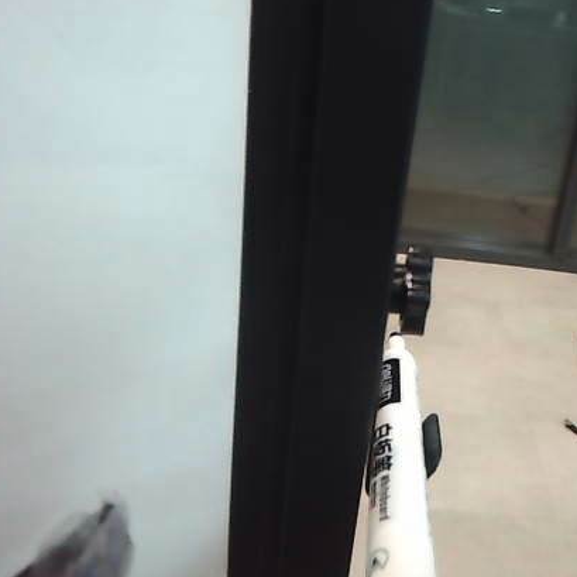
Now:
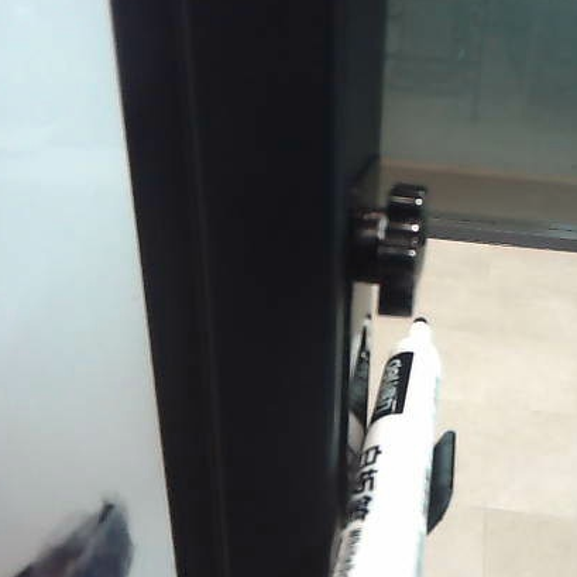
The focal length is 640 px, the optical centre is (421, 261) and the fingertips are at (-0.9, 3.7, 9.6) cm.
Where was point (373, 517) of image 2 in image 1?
[394, 469]
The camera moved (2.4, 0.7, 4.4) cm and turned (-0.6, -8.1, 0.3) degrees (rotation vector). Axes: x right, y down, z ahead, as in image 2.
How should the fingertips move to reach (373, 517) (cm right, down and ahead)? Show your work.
In image 1: (394, 469)
Lens distortion: small
Without the rotation = (394, 469) rotated by (0.6, 8.1, -0.3) degrees = (486, 462)
Shift in x = 486 - 373 = 113 px
Pixels from centre = 486 - 421 = 65 px
Depth = (focal length * move right - pixels from centre * move ahead) / shift = (640 * 2.4 - 65 * 4.4) / 113 = (1536 - 286) / 113 = 1250 / 113 = 11.1 cm
Right of the camera = (x - centre x) * depth / focal length = (373 - 421) * 11.1 / 640 = -0.8 cm
Down from the camera = (y - centre y) * depth / focal length = (517 - 261) * 11.1 / 640 = 4.4 cm
From the fingertips = (right, down, depth) - fingertips = (-0.8, 4.4, 11.1) - (-0.9, 3.7, 9.6) = (0.1, 0.7, 1.5) cm
Between the fingers? maybe
